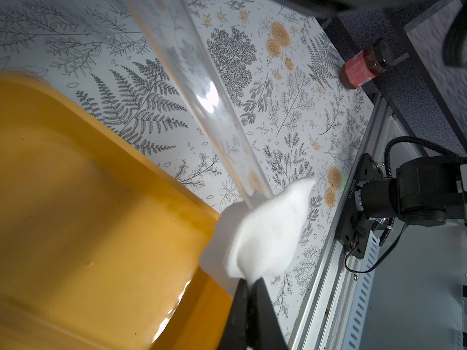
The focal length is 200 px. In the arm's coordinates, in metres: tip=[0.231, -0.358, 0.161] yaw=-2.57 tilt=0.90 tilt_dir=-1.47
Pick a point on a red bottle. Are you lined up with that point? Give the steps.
Red bottle: pixel (362, 67)
Going straight down, the gripper lands at: (185, 261)
Offset right in the picture ~ 0.303 m
Offset up in the picture ~ 0.325 m
Picture right, in the arm's axes = (cos(yaw), sin(yaw)) = (cos(-2.57), sin(-2.57)) = (-0.841, -0.541)
Picture up, in the arm's axes = (-sin(yaw), cos(yaw)) = (0.541, -0.841)
Move = offset right * picture right + offset up * picture up = 0.303 * (-0.841, -0.541) + 0.325 * (0.541, -0.841) = (-0.079, -0.437) m
Goal = tip + move = (0.231, -0.358) + (-0.079, -0.437) = (0.152, -0.795) m
Length of the move = sqrt((-0.079)**2 + (-0.437)**2) = 0.444 m
Lined up (within 0.02 m)? 0.444 >= 0.02, so no
